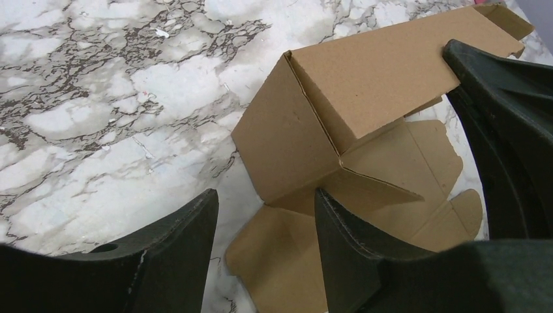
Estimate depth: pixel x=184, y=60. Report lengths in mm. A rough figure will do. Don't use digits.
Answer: one hundred ninety-nine millimetres
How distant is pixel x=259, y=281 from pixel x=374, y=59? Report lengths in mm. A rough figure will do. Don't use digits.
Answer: one hundred forty-five millimetres
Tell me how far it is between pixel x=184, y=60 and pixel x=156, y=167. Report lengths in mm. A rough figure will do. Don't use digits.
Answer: eighty-one millimetres
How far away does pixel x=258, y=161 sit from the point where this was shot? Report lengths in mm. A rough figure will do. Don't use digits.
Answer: one hundred seventy-seven millimetres
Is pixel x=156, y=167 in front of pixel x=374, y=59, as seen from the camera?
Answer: no
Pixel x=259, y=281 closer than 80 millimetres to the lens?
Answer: no
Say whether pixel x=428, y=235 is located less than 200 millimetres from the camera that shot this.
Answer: no
